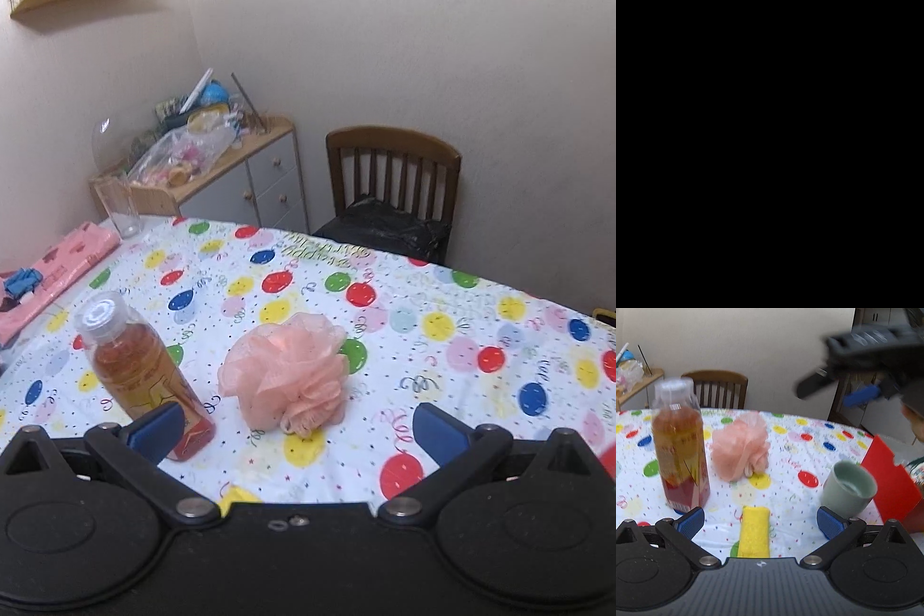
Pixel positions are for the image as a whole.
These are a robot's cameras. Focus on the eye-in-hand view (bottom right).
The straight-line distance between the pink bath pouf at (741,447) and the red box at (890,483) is 0.298 m.
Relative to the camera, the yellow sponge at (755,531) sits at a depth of 0.228 m.
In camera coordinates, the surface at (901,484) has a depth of 0.266 m.
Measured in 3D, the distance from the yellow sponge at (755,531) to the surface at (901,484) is 0.276 m.
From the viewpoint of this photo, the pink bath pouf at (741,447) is 0.281 m away.
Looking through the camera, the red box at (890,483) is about 0.298 m away.
